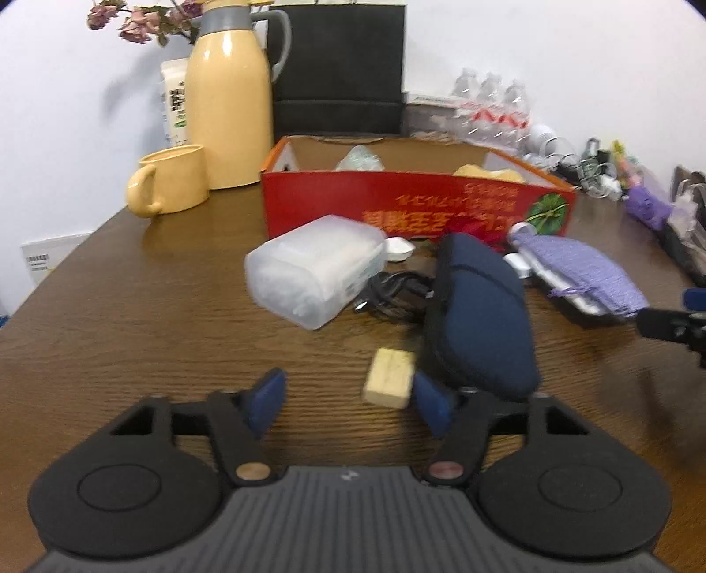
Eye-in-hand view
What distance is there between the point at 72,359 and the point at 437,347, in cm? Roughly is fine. approx. 24 centimetres
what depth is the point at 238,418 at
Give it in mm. approx. 82 millimetres
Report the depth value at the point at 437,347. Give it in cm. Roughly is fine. approx. 14 centimetres
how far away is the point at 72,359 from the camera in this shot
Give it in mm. approx. 170 millimetres
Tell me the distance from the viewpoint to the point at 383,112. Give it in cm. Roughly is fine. approx. 54 centimetres
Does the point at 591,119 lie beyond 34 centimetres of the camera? yes
